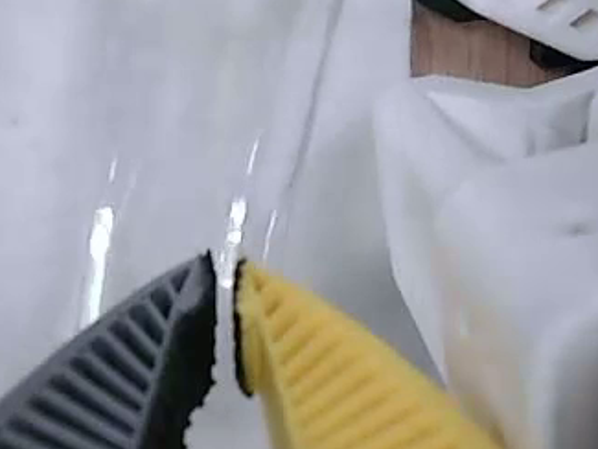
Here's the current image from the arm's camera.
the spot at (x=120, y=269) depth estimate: 19 centimetres
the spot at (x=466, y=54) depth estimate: 17 centimetres
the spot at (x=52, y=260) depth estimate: 18 centimetres
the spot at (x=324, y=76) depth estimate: 17 centimetres
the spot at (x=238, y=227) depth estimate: 19 centimetres
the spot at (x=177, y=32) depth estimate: 17 centimetres
